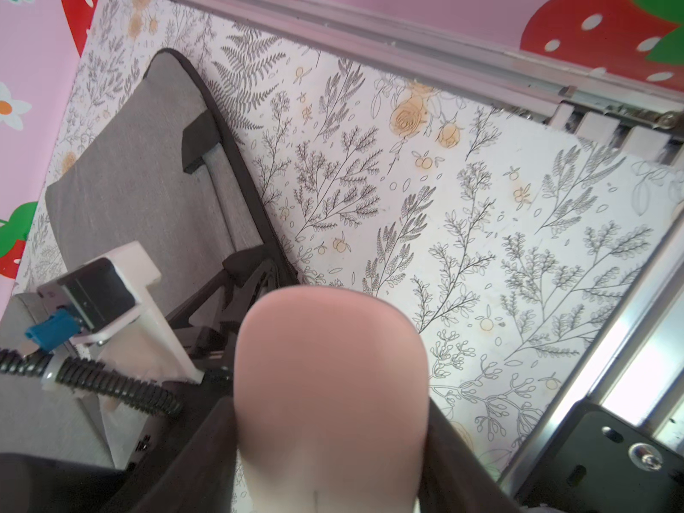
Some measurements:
Estimate the camera's range to the point at column 504, row 334. Measure in millimetres. Roughly is fine. Answer: 232
How much distance separates the camera from the point at column 523, row 175 (millimetres)? Roughly is fine. Answer: 233
Which is the more faraway one, the pale pink mouse located at column 331, row 368 or the point at column 417, row 224? Answer: point at column 417, row 224
